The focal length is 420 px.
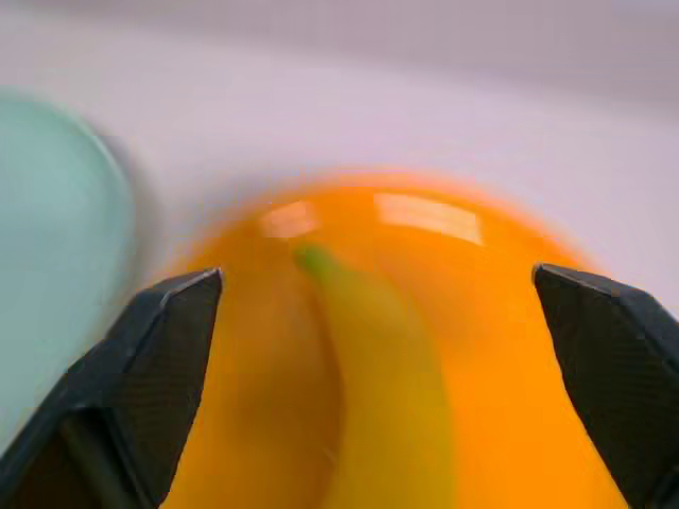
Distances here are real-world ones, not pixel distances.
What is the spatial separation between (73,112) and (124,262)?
106mm

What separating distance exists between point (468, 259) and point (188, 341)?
0.467 ft

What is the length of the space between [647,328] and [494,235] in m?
0.129

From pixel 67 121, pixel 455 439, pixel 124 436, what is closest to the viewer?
pixel 124 436

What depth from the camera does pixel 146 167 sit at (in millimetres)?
204

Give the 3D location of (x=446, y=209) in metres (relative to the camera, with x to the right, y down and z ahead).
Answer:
(0.052, -0.021, 0.194)

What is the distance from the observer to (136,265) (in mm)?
173

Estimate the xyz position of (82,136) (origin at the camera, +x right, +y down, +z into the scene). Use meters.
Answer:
(-0.117, -0.055, 0.192)

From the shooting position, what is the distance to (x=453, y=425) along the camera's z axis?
0.148 meters

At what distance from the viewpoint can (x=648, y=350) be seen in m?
0.063

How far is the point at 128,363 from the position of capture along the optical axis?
0.060m

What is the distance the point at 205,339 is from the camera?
8.6 centimetres

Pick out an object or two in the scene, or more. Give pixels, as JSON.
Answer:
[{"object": "yellow banana", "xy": [373, 361]}]

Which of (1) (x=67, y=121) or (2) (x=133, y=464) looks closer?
(2) (x=133, y=464)

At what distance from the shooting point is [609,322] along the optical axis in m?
0.072

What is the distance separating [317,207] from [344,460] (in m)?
0.103

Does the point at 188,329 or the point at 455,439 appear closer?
the point at 188,329

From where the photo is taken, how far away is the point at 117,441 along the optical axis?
5.8 centimetres
